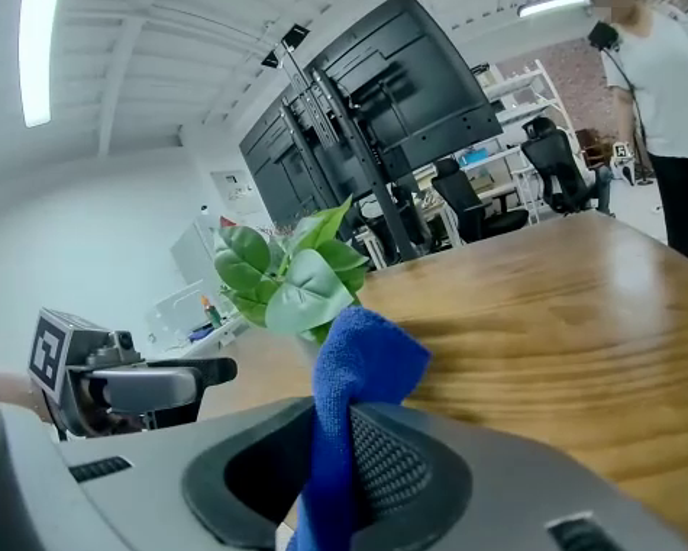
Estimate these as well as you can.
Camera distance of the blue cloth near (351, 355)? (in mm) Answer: 101
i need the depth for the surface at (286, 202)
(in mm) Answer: 1109
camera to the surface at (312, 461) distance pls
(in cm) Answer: 8.3
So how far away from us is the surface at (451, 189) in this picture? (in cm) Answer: 190.0
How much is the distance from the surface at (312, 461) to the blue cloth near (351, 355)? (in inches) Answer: 2.2
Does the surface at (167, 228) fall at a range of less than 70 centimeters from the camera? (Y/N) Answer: N
